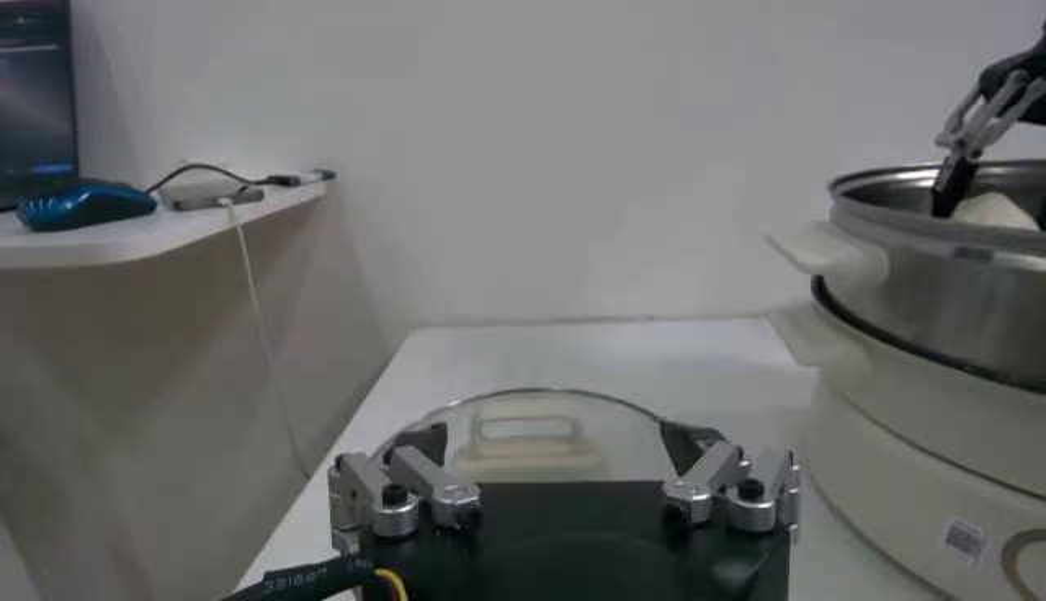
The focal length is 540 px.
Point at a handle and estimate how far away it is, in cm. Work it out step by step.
Position in the image: (822, 249)
Edges: (767, 237), (888, 263)
Size in pixels = √((888 − 767)² + (263 − 237)²) = 124 px
Actual size ≈ 7.8 cm
Distance = focal length × actual size ÷ size in pixels = 540 × 7.8 ÷ 124 = 34.0 cm
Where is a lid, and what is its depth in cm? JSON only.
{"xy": [528, 435], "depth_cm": 42.8}
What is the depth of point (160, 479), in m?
0.901
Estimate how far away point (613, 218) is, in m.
0.698
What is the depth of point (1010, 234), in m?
0.236
